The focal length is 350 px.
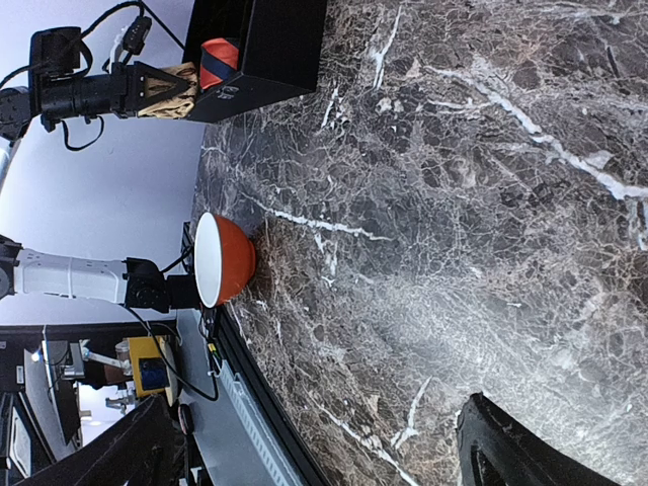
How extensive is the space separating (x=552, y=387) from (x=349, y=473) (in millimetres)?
207

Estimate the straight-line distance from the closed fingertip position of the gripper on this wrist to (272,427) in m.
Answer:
0.351

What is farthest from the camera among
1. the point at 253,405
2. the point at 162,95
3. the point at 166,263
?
the point at 166,263

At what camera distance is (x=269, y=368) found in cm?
39.4

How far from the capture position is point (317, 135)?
310 mm

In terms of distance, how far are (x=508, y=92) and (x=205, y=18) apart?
1.740ft

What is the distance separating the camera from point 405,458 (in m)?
0.215

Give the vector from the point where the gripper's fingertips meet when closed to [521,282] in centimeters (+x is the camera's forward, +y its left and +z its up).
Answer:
(6.2, -10.6, 3.2)

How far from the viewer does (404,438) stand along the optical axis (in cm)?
21.7

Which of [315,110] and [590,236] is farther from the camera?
[315,110]

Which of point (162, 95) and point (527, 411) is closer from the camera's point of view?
point (527, 411)

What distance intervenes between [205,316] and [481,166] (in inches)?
20.88

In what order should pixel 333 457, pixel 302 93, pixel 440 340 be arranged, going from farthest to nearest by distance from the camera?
pixel 302 93 > pixel 333 457 > pixel 440 340

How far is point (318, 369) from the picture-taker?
1.016ft

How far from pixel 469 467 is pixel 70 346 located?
3.481 feet

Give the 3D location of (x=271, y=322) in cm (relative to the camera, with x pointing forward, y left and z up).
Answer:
(38.8, 4.9, -9.0)

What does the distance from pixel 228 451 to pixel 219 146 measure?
53.8 centimetres

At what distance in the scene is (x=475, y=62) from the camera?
172 mm

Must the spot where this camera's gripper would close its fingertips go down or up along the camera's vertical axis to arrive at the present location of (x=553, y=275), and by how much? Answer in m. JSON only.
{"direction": "up", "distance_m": 0.036}

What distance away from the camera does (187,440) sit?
2.512 feet

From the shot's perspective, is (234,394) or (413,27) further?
(234,394)

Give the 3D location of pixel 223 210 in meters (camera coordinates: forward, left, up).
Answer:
(0.530, 0.143, 0.052)

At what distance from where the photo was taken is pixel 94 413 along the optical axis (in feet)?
8.600

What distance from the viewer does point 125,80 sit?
1.167 feet

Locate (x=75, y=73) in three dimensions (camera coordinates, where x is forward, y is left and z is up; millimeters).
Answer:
(340, 311, 221)

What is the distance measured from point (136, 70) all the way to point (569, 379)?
504 millimetres

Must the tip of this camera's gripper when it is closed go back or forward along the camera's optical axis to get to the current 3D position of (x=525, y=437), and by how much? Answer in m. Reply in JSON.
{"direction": "back", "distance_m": 0.030}
